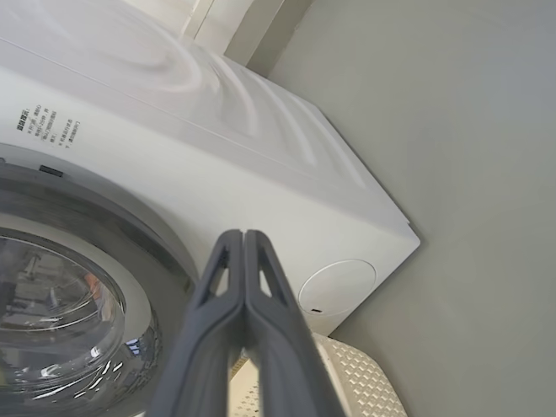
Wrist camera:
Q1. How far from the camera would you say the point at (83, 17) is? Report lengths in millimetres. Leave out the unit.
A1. 452

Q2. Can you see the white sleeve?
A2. no

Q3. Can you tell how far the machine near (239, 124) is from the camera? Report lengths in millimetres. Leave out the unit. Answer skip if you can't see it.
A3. 474

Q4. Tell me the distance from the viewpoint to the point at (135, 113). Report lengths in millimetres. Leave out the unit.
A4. 351

